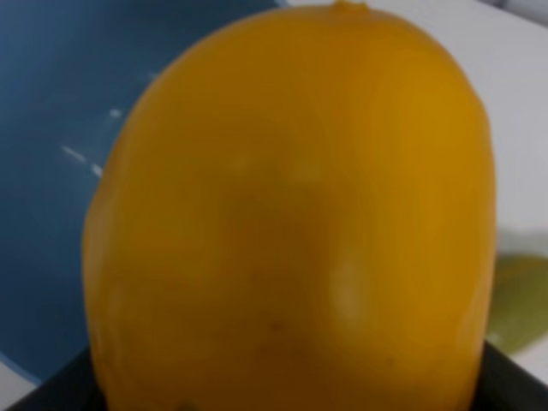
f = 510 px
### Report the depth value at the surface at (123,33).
29.1 cm.

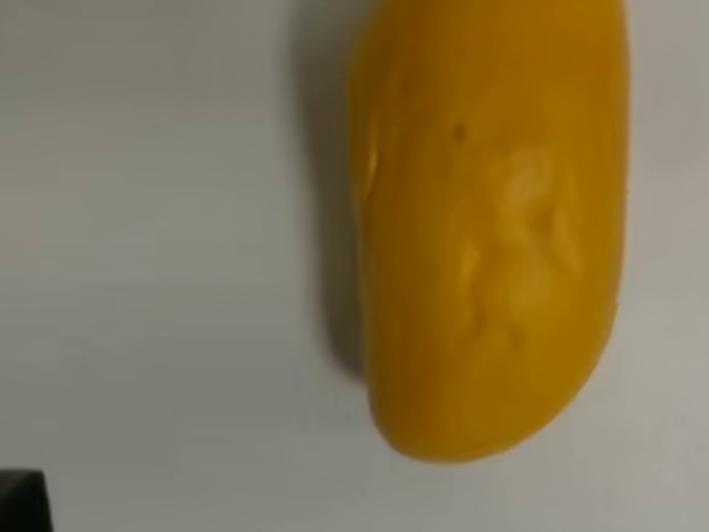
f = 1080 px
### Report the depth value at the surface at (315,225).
26.3 cm.

